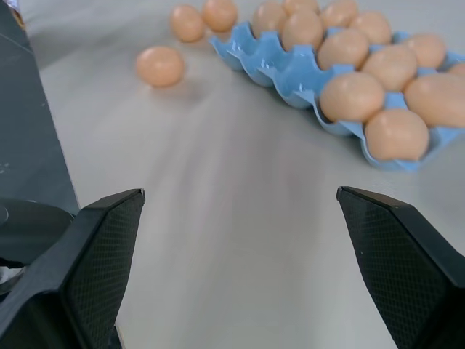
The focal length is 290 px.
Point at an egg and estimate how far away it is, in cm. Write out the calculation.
Pixel: (352, 96)
Opposite edges: (320, 96), (384, 97)
Span in the image = sqrt((384 - 320)^2 + (97 - 96)^2) = 64 px
True span ≈ 4.5 cm
Distance = focal length * true span / span in the image = 290 * 4.5 / 64 = 20.4 cm
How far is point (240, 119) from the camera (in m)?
0.266
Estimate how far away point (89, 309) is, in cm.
6.1
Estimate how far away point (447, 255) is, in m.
0.059
